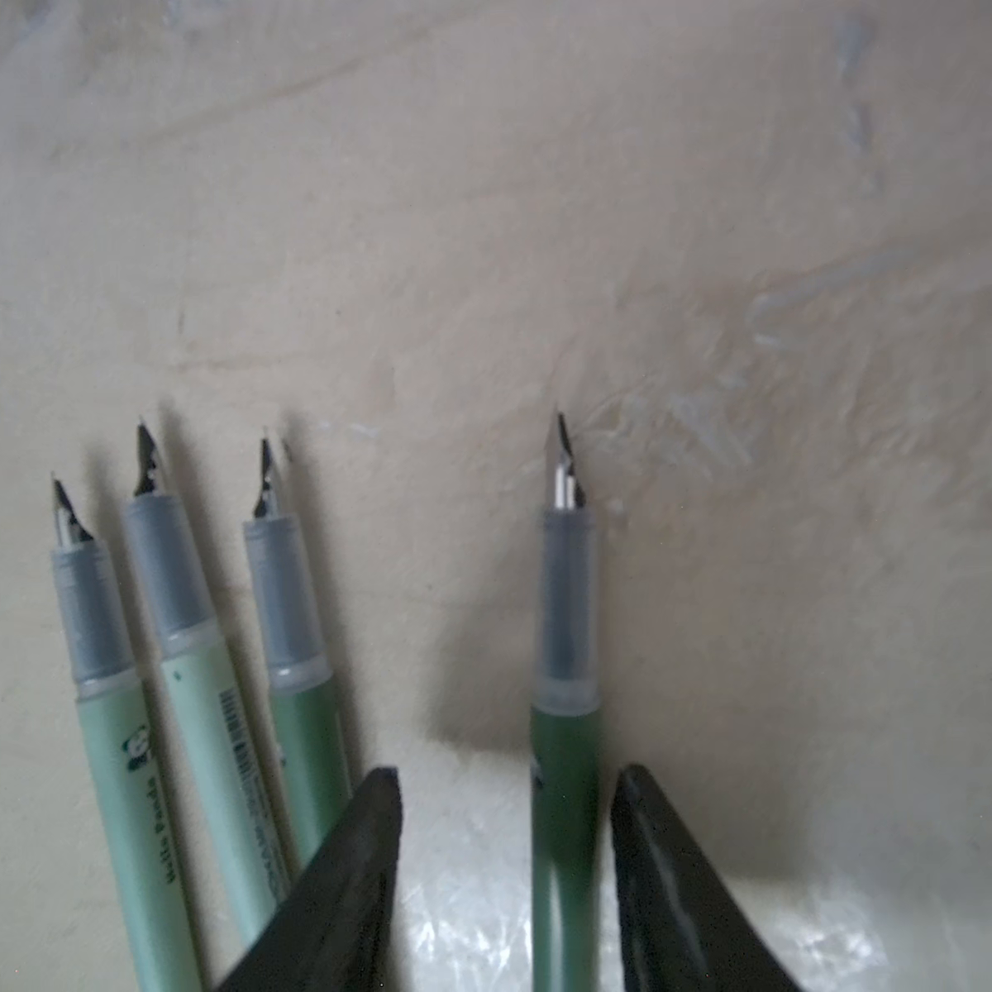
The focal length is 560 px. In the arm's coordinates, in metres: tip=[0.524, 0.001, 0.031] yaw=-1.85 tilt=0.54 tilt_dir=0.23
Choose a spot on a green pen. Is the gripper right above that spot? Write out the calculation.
Green pen: at (112, 704)
Where the gripper would land: (516, 780)
Error right in the picture ≈ -0.086 m
Error up in the picture ≈ 0.009 m
Picture right, in the arm's axes = (cos(yaw), sin(yaw)) = (cos(-1.85), sin(-1.85)) = (-0.276, -0.961)
Picture up, in the arm's axes = (-sin(yaw), cos(yaw)) = (0.961, -0.276)
Move = error right × picture right + error up × picture up = -0.086 × (-0.276, -0.961) + 0.009 × (0.961, -0.276) = (0.032, 0.080) m
Target = tip + move = (0.524, 0.001) + (0.032, 0.080) = (0.556, 0.081) m
Distance to move = √(0.032² + 0.080²) = 0.086 m
Lined up (within 0.02 m)? 0.086 ≥ 0.02, so no
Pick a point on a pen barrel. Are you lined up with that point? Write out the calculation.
Pen barrel: at (199, 673)
Where the gripper would land: (516, 780)
Error right in the picture ≈ -0.062 m
Error up in the picture ≈ 0.018 m
Picture right, in the arm's axes = (cos(yaw), sin(yaw)) = (cos(-1.85), sin(-1.85)) = (-0.276, -0.961)
Picture up, in the arm's axes = (-sin(yaw), cos(yaw)) = (0.961, -0.276)
Move = error right × picture right + error up × picture up = -0.062 × (-0.276, -0.961) + 0.018 × (0.961, -0.276) = (0.034, 0.055) m
Target = tip + move = (0.524, 0.001) + (0.034, 0.055) = (0.558, 0.056) m
Distance to move = √(0.034² + 0.055²) = 0.065 m
Lined up (within 0.02 m)? 0.065 ≥ 0.02, so no
